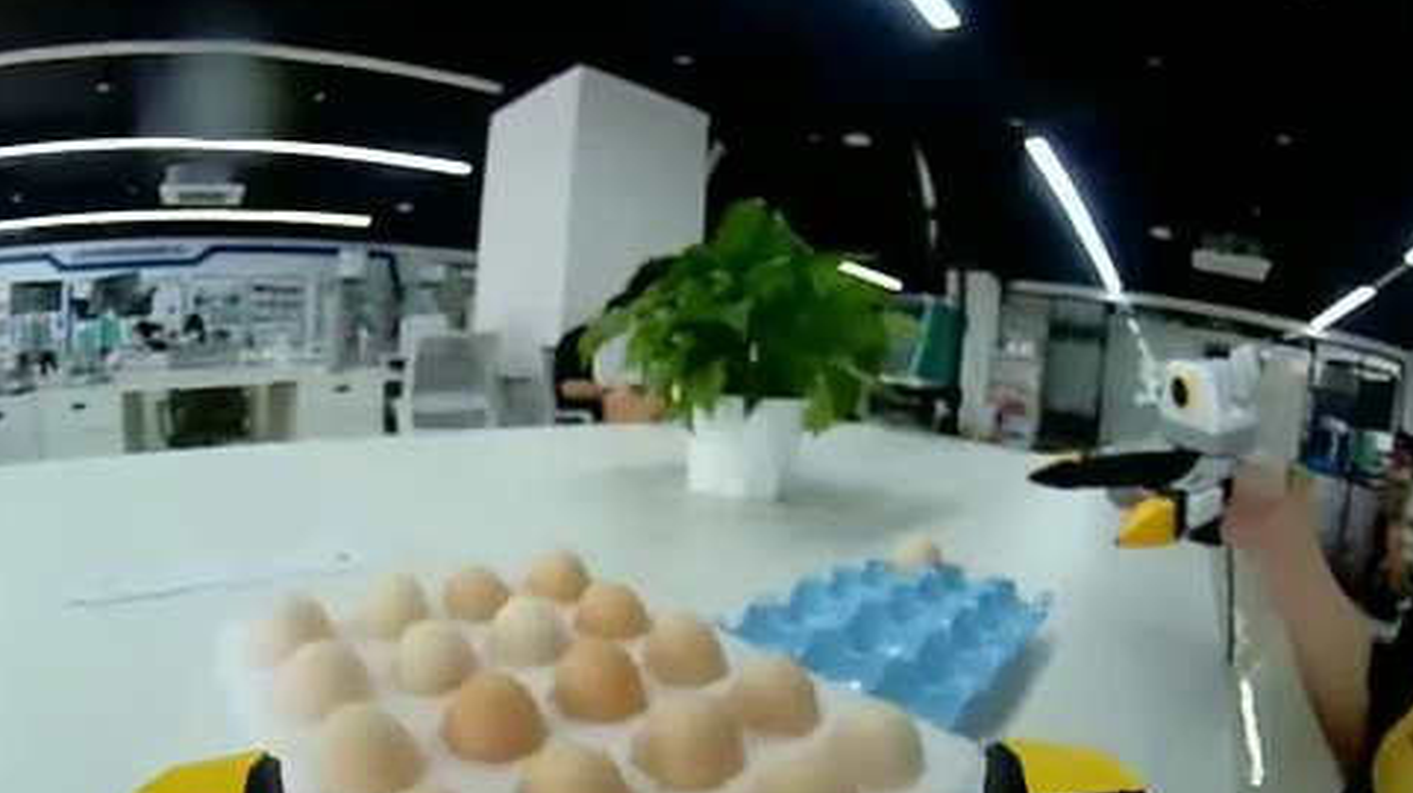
Query: Would the lens need a longer focus distance for the potted plant than for the brown egg located at (597, 688)?
Result: yes
Query: Does hugging the left side of the frame give more or less clearance from the blue egg tray located at (926, 638) than hugging the right side?
Result: more
Query: Does a band rising from the image's bottom edge touch the potted plant before it touches the brown egg located at (597, 688)?
Result: no
